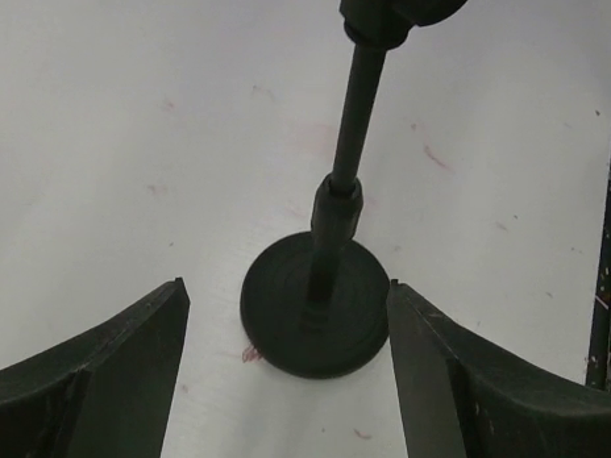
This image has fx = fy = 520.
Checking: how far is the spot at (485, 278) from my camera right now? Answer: I'd say 40.5 centimetres.
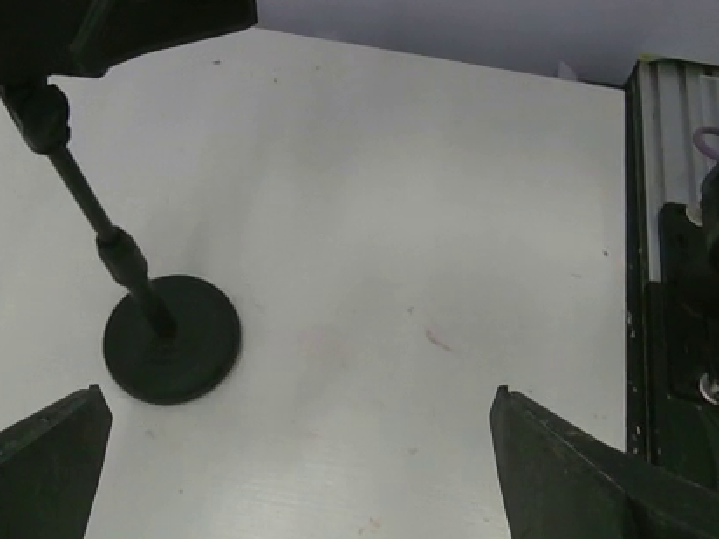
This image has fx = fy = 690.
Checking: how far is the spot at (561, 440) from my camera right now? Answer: I'd say 11.1 centimetres.
